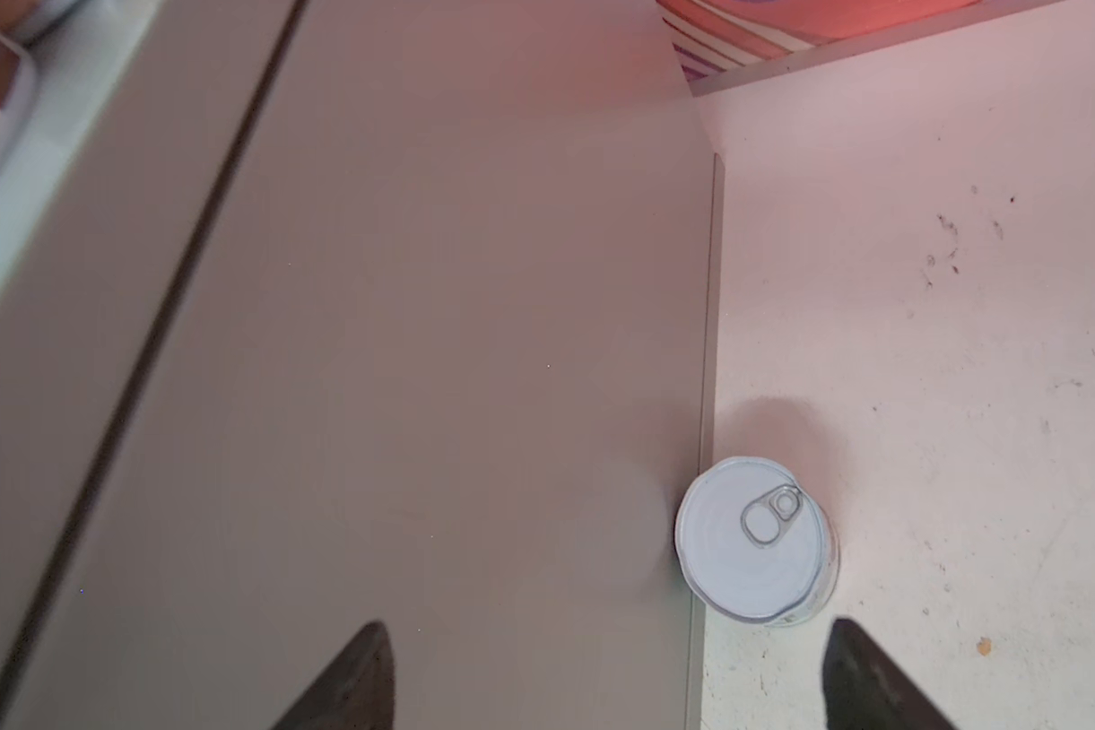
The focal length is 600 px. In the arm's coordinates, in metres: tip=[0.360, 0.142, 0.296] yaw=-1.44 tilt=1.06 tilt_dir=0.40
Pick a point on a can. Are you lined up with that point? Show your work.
Can: pixel (754, 538)
Going straight down, the gripper lands at: (820, 674)
Error right in the picture ≈ -0.015 m
Error up in the picture ≈ 0.055 m
Picture right, in the arm's axes = (cos(yaw), sin(yaw)) = (cos(-1.44), sin(-1.44)) = (0.130, -0.991)
Picture up, in the arm's axes = (-sin(yaw), cos(yaw)) = (0.991, 0.130)
Move = error right × picture right + error up × picture up = -0.015 × (0.130, -0.991) + 0.055 × (0.991, 0.130) = (0.053, 0.022) m
Goal = tip + move = (0.360, 0.142) + (0.053, 0.022) = (0.413, 0.164) m
Length of the move = √(0.053² + 0.022²) = 0.057 m
Lined up (within 0.02 m)? 0.057 ≥ 0.02, so no
